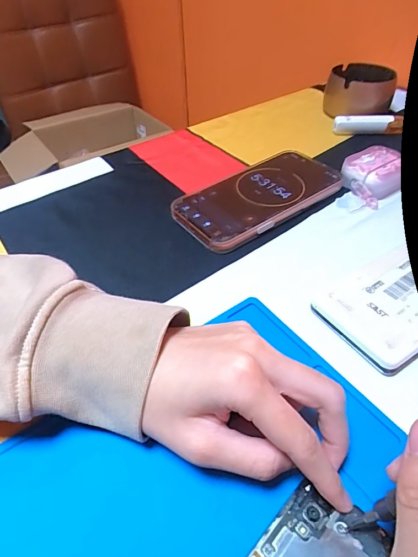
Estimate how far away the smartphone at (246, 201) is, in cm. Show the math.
Opposite edges: (187, 231), (333, 169)
Actual span across the view ≈ 15.4 cm
Apparent span = sqrt((333 - 187)^2 + (231 - 169)^2) = 159 px
Focal length ≈ 370 px
Depth = focal length * actual span / apparent span = 370 * 15.4 / 159 = 35.8 cm
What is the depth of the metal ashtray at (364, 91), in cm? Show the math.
Opposite edges: (324, 90), (395, 90)
Actual span across the view ≈ 9.5 cm
Apparent span = 395 - 324 = 71 px
Depth = focal length * actual span / apparent span = 370 * 9.5 / 71 = 49.5 cm
